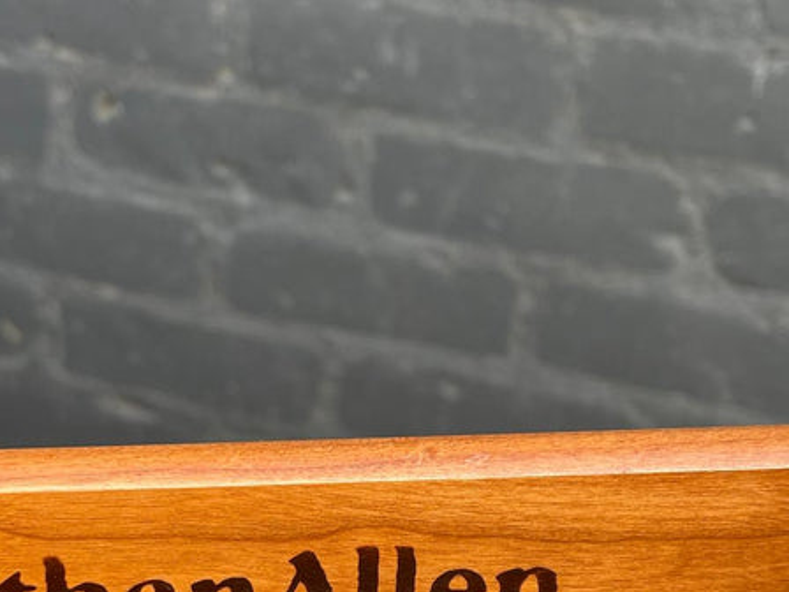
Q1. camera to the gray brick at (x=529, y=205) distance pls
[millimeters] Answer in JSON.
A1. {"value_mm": 1507}

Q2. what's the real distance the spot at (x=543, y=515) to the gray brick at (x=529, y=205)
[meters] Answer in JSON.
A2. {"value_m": 0.722}

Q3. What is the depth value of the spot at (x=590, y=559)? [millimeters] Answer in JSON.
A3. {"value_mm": 824}

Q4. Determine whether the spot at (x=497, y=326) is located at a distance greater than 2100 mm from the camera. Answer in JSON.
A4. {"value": false}

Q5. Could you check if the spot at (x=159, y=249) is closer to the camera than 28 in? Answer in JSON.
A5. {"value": false}

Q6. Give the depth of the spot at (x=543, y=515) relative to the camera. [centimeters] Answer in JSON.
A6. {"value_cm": 81.6}

